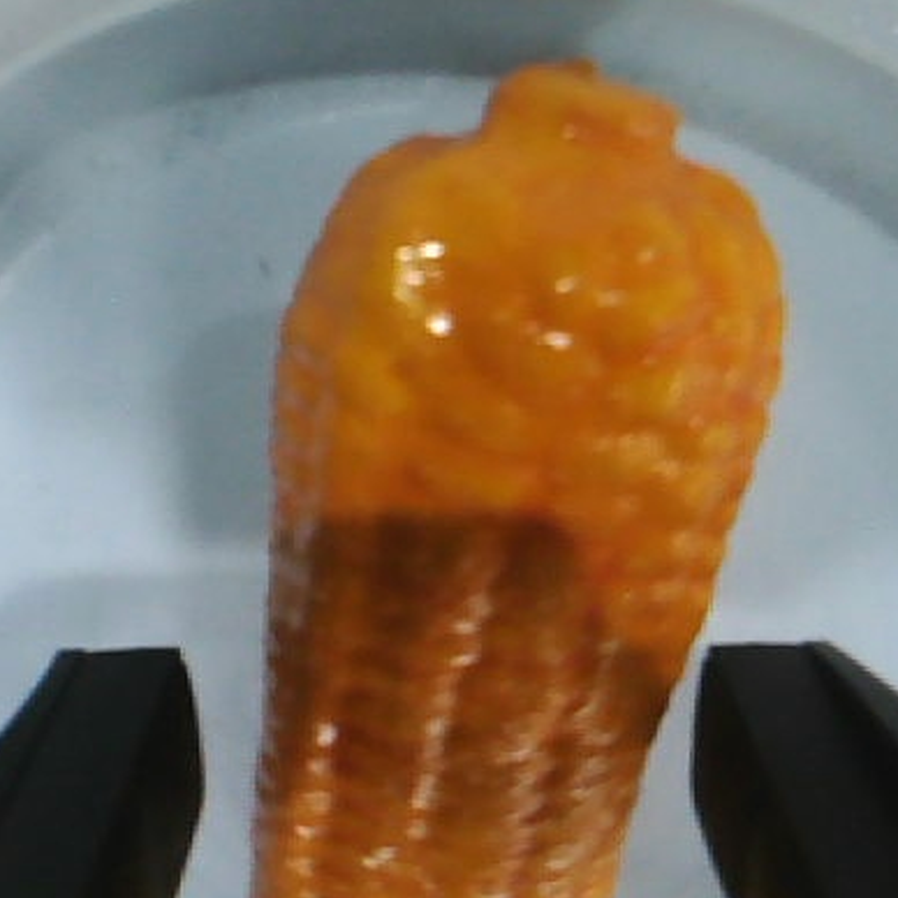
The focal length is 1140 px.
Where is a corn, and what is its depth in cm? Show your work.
Pixel: (496, 584)
Edge pixels: (273, 529), (722, 550)
Size in pixels = √((722 − 273)² + (550 − 529)²) = 449 px
Actual size ≈ 4.3 cm
Distance = focal length × actual size ÷ size in pixels = 1140 × 4.3 ÷ 449 = 10.9 cm
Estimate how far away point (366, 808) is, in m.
0.114
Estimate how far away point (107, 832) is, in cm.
8.5
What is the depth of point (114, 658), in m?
0.107
